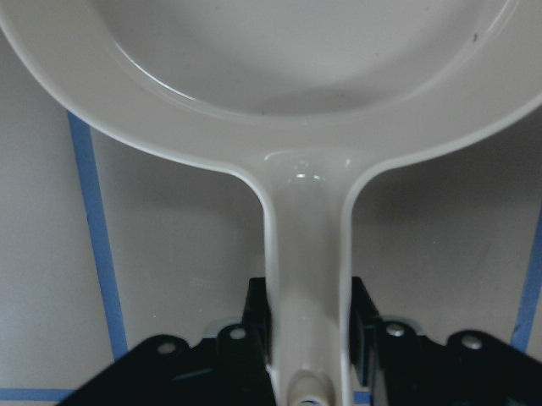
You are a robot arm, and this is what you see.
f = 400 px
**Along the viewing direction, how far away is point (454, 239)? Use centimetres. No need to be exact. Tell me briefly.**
The distance between the lens and point (454, 239) is 21cm.

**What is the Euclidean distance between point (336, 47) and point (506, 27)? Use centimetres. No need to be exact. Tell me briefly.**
Taking depth into account, point (336, 47) and point (506, 27) are 7cm apart.

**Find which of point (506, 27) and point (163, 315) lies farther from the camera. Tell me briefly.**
Out of point (506, 27) and point (163, 315), the one further from the camera is point (163, 315).

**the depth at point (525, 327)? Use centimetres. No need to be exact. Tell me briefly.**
Point (525, 327) sits 23cm from the camera.

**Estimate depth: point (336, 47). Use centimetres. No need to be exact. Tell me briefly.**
The range from the camera to point (336, 47) is 18cm.

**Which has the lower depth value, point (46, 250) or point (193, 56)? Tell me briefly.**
Between point (46, 250) and point (193, 56), the one closer to the camera is point (193, 56).

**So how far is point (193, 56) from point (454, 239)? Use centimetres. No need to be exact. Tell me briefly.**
The distance of point (193, 56) from point (454, 239) is about 16cm.

